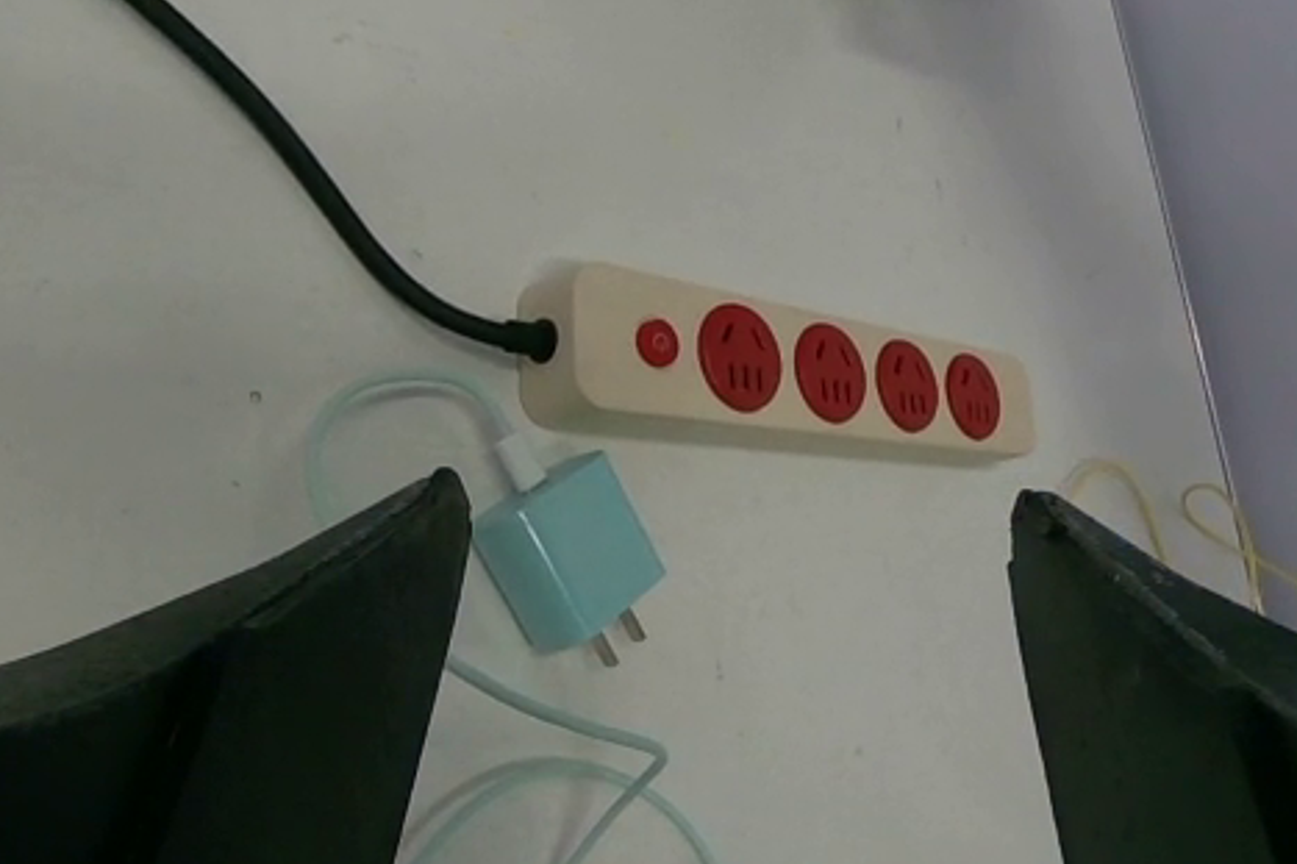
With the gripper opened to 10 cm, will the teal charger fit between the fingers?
yep

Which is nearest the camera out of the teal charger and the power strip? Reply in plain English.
Pretty sure it's the teal charger.

